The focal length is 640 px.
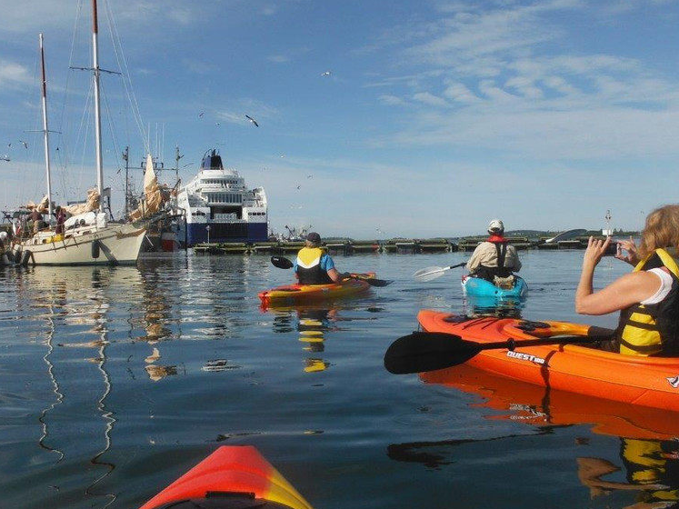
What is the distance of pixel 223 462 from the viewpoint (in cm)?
318

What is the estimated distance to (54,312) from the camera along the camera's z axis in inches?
528

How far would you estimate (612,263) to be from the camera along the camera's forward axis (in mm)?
33619

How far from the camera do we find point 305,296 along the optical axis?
1321 cm

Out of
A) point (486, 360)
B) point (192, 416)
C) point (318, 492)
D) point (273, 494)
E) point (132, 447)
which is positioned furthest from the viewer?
point (486, 360)

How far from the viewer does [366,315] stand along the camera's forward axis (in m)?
11.9

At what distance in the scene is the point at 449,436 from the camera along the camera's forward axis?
4.79 m

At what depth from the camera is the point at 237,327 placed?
10712 millimetres

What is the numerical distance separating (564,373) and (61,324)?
8.94 meters

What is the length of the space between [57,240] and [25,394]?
30.2 metres

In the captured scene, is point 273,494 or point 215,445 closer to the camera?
point 273,494

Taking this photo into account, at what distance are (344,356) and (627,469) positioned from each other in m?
4.29

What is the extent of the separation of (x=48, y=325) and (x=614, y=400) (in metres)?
9.48

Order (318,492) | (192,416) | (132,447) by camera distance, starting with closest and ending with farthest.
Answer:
(318,492) → (132,447) → (192,416)

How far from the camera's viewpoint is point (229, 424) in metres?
5.12

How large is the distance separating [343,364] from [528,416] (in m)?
2.62

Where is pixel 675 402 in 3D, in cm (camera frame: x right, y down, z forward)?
(266, 117, 512)

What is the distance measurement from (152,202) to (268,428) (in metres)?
55.1

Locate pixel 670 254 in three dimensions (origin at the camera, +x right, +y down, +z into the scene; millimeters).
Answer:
(2545, -2, 4977)

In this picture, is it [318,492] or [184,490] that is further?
[318,492]

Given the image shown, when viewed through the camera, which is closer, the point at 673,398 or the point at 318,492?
the point at 318,492

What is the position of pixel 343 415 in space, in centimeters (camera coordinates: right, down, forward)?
(3, 135, 534)

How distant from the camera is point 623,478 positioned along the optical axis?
3.89 m
